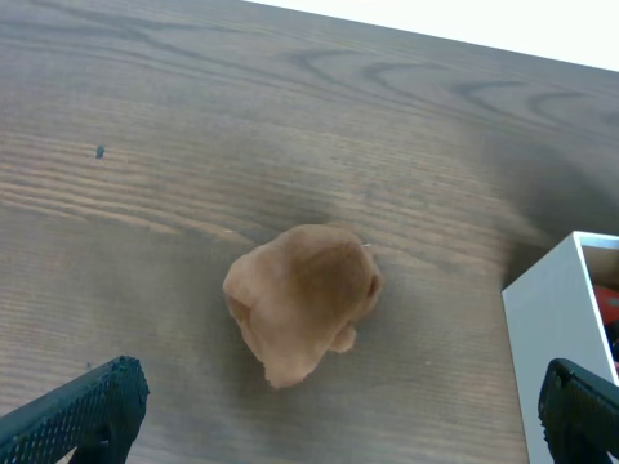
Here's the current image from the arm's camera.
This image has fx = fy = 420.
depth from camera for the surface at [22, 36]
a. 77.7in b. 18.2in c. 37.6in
b
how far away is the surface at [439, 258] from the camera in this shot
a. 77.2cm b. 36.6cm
b
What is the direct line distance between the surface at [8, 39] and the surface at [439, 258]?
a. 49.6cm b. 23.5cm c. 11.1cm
a
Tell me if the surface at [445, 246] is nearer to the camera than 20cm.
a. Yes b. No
b
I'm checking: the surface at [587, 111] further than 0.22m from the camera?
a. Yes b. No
a
